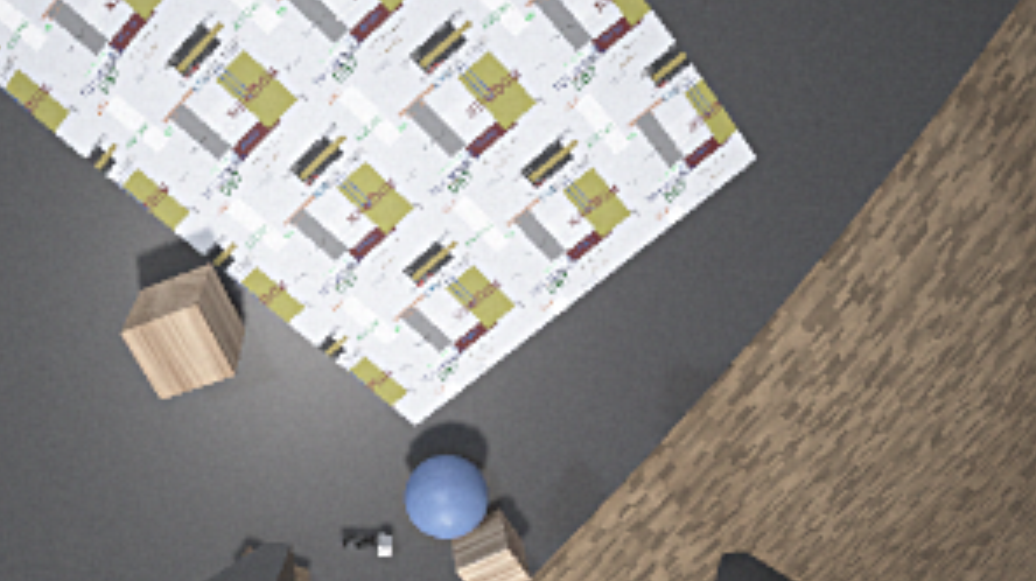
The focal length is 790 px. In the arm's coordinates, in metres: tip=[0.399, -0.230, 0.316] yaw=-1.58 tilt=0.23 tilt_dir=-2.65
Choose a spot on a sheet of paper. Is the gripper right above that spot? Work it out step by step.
Sheet of paper: pixel (344, 47)
Where the gripper would land: (414, 109)
Offset right in the picture ~ -0.027 m
Offset up in the picture ~ 0.026 m
Picture right, in the arm's axes = (cos(yaw), sin(yaw)) = (cos(-1.58), sin(-1.58)) = (-0.009, -1.000)
Picture up, in the arm's axes = (-sin(yaw), cos(yaw)) = (1.000, -0.009)
Move = offset right * picture right + offset up * picture up = -0.027 * (-0.009, -1.000) + 0.026 * (1.000, -0.009) = (0.026, 0.027) m
Target = tip + move = (0.399, -0.230) + (0.026, 0.027) = (0.425, -0.203) m
Length of the move = sqrt(0.026**2 + 0.027**2) = 0.037 m
Lined up (within 0.02 m)? 0.037 >= 0.02, so no
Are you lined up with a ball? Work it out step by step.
Ball: pixel (446, 495)
Where the gripper would land: (414, 109)
Offset right in the picture ~ 0.014 m
Offset up in the picture ~ -0.177 m
Picture right, in the arm's axes = (cos(yaw), sin(yaw)) = (cos(-1.58), sin(-1.58)) = (-0.009, -1.000)
Picture up, in the arm's axes = (-sin(yaw), cos(yaw)) = (1.000, -0.009)
Move = offset right * picture right + offset up * picture up = 0.014 * (-0.009, -1.000) + (-0.177) * (1.000, -0.009) = (-0.177, -0.012) m
Target = tip + move = (0.399, -0.230) + (-0.177, -0.012) = (0.222, -0.242) m
Length of the move = sqrt((-0.177)**2 + (-0.012)**2) = 0.177 m
Lined up (within 0.02 m)? 0.177 >= 0.02, so no
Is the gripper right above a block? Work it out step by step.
Block: pixel (183, 330)
Where the gripper would land: (414, 109)
Offset right in the picture ~ -0.096 m
Offset up in the picture ~ -0.079 m
Picture right, in the arm's axes = (cos(yaw), sin(yaw)) = (cos(-1.58), sin(-1.58)) = (-0.009, -1.000)
Picture up, in the arm's axes = (-sin(yaw), cos(yaw)) = (1.000, -0.009)
Move = offset right * picture right + offset up * picture up = -0.096 * (-0.009, -1.000) + (-0.079) * (1.000, -0.009) = (-0.078, 0.097) m
Target = tip + move = (0.399, -0.230) + (-0.078, 0.097) = (0.321, -0.133) m
Length of the move = sqrt((-0.078)**2 + 0.097**2) = 0.124 m
Lined up (within 0.02 m)? 0.124 >= 0.02, so no
